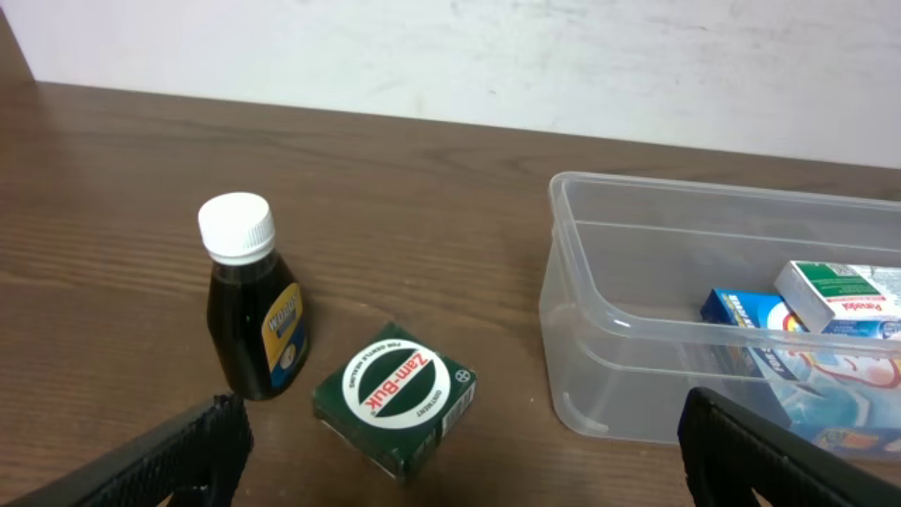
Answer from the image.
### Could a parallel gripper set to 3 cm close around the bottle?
No

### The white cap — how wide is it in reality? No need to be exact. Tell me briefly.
Around 3 cm across.

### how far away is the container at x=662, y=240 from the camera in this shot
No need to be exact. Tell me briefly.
31 cm from the camera.

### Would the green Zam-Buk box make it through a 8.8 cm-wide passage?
Yes

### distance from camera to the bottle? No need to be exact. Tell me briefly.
Approximately 22 cm.

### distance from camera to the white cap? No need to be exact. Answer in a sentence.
The depth is 20 cm.

